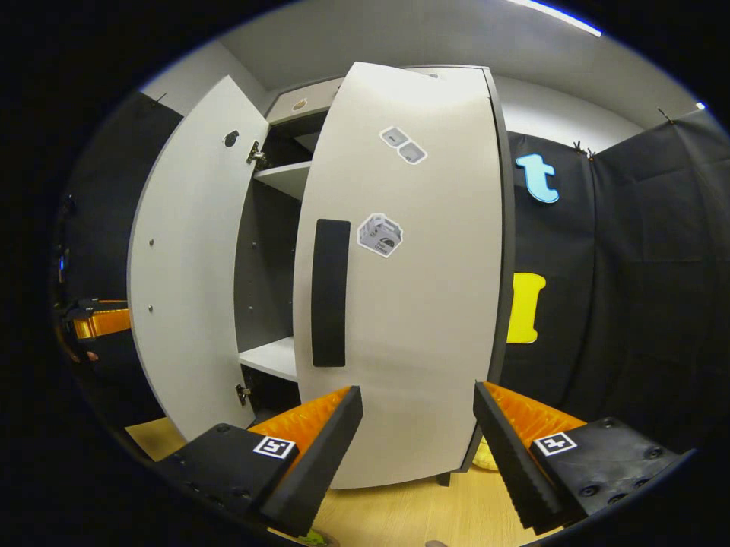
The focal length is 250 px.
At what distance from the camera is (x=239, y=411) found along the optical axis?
17.05 inches

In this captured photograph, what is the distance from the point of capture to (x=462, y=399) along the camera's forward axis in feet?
0.88

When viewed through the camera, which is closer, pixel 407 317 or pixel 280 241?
pixel 407 317

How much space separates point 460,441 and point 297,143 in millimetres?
867

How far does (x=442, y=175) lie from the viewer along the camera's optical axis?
28.3 centimetres

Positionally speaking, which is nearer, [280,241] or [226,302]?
[226,302]

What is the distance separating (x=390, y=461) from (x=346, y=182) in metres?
0.50

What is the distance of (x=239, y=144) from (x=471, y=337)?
0.61 metres

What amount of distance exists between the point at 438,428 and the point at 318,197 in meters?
0.41

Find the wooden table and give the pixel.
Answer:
(397, 510)

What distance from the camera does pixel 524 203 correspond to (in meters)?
0.78

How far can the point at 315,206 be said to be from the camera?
0.32 m

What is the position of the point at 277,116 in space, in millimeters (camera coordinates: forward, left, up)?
(460, 246, 439)

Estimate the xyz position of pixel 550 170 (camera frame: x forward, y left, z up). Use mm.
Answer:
(755, -797, 547)

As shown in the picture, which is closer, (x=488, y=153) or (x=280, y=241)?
(x=488, y=153)

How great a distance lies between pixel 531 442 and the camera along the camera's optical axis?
54mm

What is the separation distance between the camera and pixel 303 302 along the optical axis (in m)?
0.32

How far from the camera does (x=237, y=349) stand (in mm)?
473
